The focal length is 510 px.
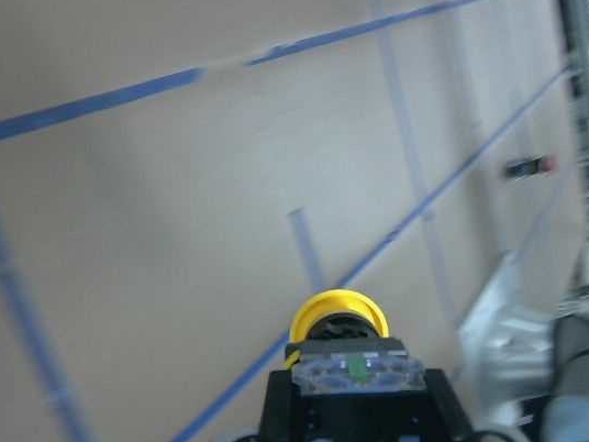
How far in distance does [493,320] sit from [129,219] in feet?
2.20

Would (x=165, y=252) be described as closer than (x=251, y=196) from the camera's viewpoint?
Yes

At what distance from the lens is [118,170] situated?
35.6 cm

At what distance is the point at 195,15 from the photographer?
41.5 cm

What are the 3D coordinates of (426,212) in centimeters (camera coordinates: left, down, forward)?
(-18.7, -1.2, 71.5)

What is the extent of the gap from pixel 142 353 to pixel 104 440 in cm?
5.7

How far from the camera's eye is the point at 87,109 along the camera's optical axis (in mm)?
342

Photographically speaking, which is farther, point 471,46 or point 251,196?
point 471,46

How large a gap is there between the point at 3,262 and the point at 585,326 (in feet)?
2.42

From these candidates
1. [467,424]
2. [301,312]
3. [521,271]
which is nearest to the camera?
[467,424]

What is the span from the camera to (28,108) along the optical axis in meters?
0.31

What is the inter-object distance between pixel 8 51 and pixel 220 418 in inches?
11.65

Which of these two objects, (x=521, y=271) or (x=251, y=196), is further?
(x=521, y=271)

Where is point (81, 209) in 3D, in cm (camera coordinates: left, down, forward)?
(13.6, -0.7, 33.6)

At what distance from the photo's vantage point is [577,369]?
0.64 meters

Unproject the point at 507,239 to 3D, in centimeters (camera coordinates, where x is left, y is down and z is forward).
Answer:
(-41.1, 3.5, 97.3)

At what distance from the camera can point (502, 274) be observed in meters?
0.91

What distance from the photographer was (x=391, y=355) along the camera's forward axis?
0.15 m

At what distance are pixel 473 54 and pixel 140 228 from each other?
2.385 feet

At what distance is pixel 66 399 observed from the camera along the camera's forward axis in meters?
0.32

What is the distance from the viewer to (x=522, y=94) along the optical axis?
1106 mm

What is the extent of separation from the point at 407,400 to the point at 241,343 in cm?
31.5

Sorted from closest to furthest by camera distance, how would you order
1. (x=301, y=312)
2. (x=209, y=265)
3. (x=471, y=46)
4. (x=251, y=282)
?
1. (x=301, y=312)
2. (x=209, y=265)
3. (x=251, y=282)
4. (x=471, y=46)
